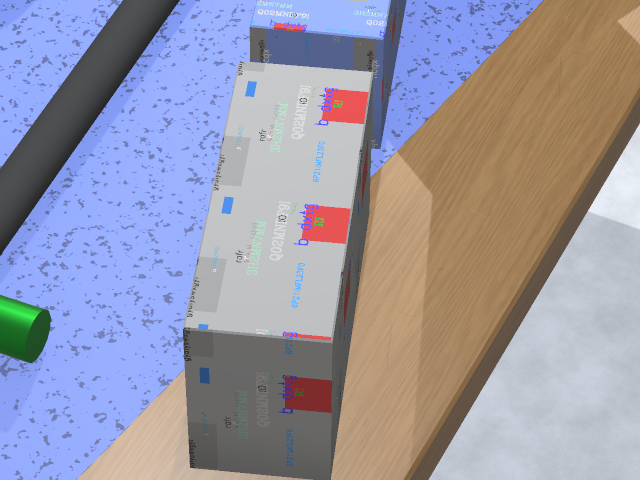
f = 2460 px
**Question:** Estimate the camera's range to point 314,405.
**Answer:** 108.4 centimetres.

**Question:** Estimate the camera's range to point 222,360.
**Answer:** 106.9 centimetres.

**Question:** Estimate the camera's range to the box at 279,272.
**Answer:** 108.0 centimetres.

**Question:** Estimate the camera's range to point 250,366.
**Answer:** 107.0 centimetres.

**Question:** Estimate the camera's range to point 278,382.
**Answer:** 107.5 centimetres.

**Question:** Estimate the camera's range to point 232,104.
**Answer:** 115.4 centimetres.

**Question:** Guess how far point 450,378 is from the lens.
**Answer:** 116.6 centimetres.

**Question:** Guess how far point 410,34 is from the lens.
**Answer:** 133.4 centimetres.

